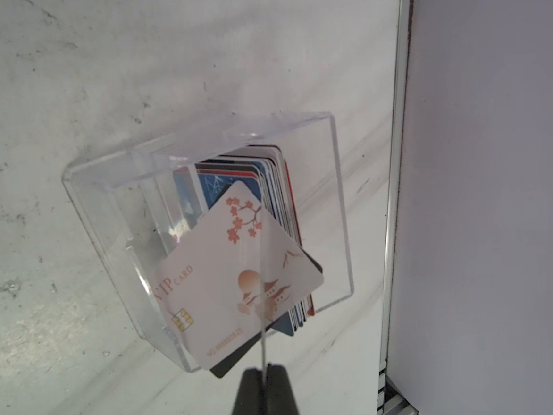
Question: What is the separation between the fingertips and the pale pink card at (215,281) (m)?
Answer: 0.060m

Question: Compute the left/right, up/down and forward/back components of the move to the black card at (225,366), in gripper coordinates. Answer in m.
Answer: 0.019m left / 0.053m down / 0.048m forward

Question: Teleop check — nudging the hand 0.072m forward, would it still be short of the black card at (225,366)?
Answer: No

